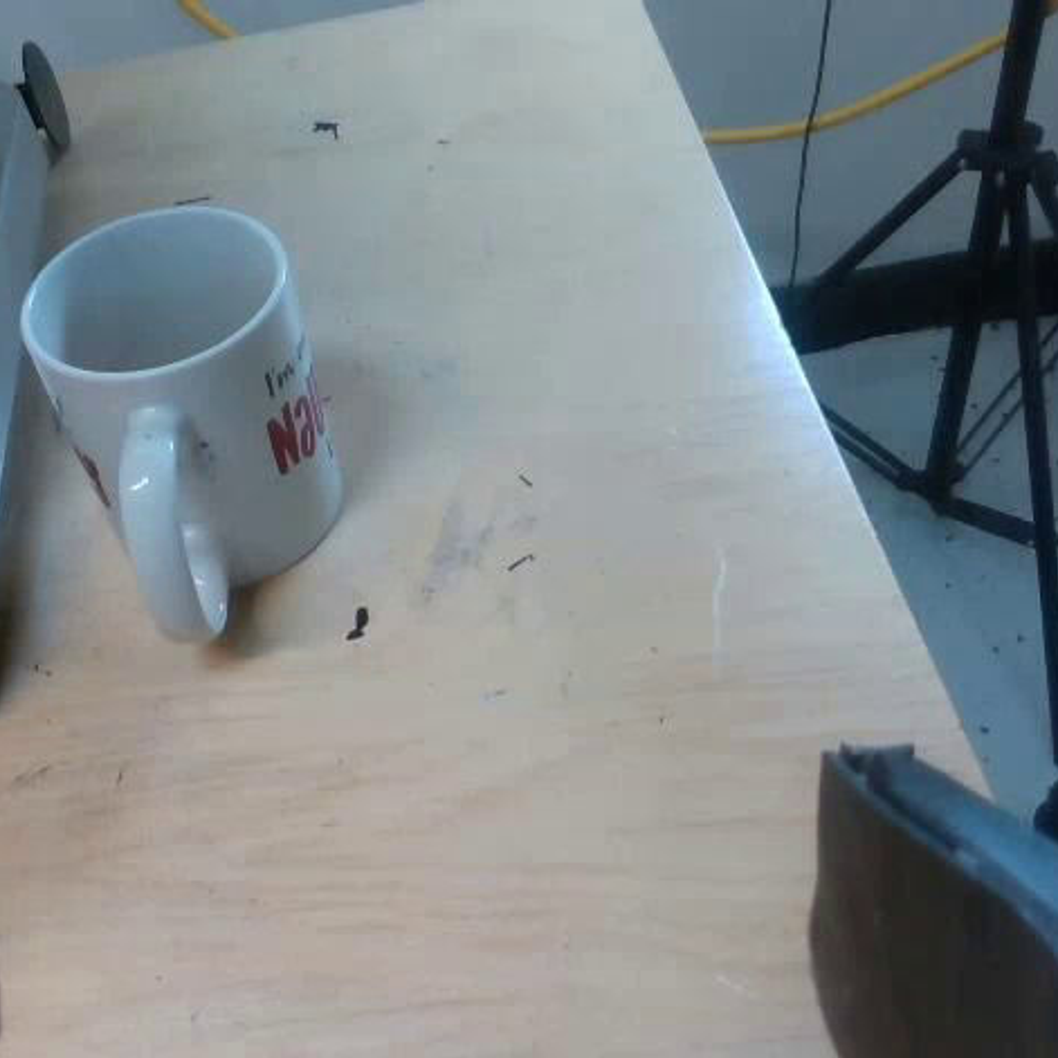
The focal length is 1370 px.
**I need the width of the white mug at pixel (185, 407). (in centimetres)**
About 7.6 centimetres.

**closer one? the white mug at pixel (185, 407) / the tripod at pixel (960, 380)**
The white mug.

